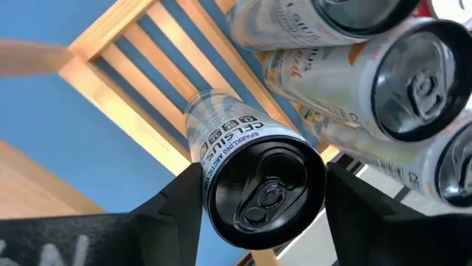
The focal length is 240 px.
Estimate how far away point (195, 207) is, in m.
0.08
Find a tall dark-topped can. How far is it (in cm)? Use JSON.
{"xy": [264, 188], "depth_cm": 9.3}
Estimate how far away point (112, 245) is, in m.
0.04
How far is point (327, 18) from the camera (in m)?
0.09
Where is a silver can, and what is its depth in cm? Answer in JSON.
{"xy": [428, 165], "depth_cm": 12.8}
